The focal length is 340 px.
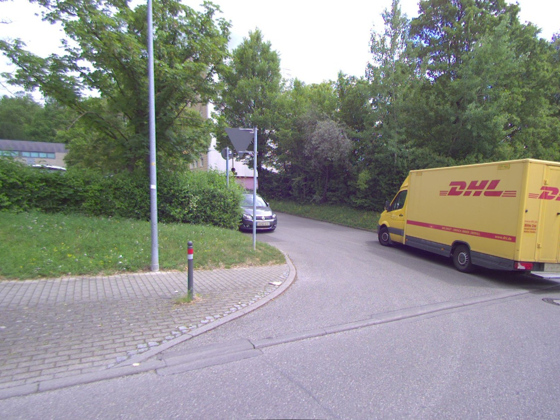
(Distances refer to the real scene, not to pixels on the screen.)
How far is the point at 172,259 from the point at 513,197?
24.2ft

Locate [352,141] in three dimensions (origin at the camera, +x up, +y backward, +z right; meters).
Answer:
(3.62, -18.94, 4.00)

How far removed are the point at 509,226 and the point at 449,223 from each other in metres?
1.98

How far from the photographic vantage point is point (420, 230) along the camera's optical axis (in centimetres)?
1047

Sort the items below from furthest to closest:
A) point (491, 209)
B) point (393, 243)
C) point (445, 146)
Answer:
1. point (445, 146)
2. point (393, 243)
3. point (491, 209)

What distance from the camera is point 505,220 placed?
289 inches

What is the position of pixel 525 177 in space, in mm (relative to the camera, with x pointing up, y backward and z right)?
(646, -6958, 5073)

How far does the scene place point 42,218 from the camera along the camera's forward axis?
8402 mm

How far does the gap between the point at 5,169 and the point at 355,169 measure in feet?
52.5

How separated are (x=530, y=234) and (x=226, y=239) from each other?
7040mm

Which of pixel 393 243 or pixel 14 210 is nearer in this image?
pixel 14 210

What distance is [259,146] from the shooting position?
27274 mm

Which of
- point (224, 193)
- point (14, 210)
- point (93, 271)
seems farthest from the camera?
point (224, 193)

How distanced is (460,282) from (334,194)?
1508 centimetres

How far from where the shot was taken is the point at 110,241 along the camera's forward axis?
764cm

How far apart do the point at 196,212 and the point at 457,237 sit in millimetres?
7841

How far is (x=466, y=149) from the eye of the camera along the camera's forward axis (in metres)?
16.8

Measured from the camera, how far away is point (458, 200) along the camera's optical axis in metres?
8.89

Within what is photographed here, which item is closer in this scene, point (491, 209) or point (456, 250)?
point (491, 209)

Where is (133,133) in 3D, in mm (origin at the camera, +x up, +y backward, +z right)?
(1974, -9366, -3917)

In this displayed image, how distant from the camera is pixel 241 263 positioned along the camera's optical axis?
798 cm

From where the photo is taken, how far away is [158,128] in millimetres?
9807
